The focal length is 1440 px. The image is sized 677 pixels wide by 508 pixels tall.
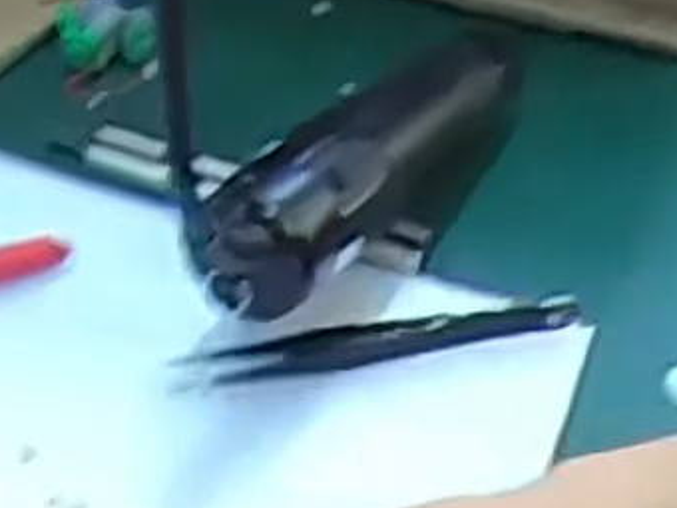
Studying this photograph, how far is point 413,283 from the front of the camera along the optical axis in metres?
0.430

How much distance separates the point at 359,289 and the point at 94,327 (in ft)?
0.253

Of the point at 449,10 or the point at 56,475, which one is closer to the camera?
the point at 56,475

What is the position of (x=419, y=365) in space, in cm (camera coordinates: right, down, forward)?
(2.2, 3.1, 40.1)

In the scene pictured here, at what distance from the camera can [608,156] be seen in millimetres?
544

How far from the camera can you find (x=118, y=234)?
43.1 cm

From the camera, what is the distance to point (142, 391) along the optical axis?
37.2cm

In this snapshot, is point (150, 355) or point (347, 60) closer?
point (150, 355)

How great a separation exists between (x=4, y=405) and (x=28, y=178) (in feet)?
0.406

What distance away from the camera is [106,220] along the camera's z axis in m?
0.443

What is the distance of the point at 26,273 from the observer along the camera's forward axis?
0.410 m

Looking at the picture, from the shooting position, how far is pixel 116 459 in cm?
35.1

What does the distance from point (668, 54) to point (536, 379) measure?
8.29 inches

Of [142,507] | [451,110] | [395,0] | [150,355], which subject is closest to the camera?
[142,507]

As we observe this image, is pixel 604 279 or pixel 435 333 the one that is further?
pixel 604 279

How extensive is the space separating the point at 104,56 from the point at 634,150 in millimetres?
203

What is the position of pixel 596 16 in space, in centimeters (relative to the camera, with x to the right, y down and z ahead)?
(10.4, -9.6, 59.3)

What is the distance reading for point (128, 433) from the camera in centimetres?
36.0

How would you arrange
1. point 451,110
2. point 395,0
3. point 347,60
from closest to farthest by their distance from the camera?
1. point 451,110
2. point 347,60
3. point 395,0

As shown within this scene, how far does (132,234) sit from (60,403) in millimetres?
83

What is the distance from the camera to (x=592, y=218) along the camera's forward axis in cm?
54.1

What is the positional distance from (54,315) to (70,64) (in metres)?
0.172

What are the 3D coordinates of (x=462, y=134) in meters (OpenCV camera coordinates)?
(0.041, -0.040, 0.480)
